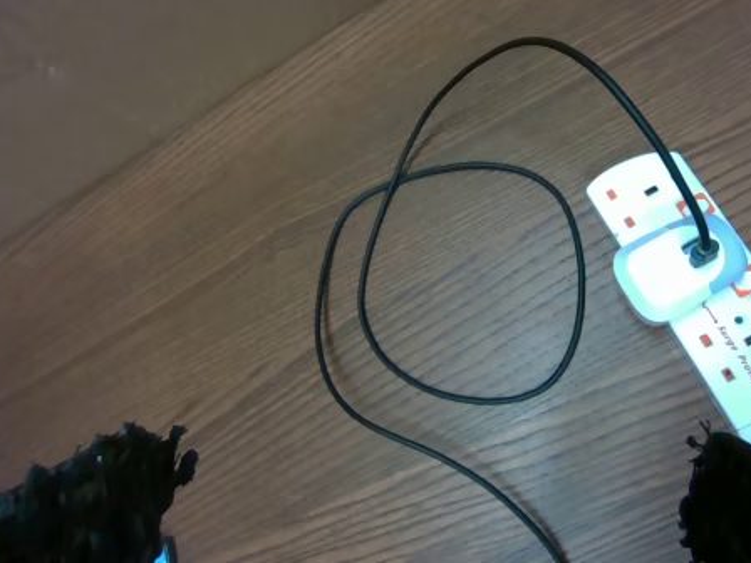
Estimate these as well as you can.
Robot, is the white adapter @ (673,270) under 10 cm from your finger tips? Reply YES or NO.
NO
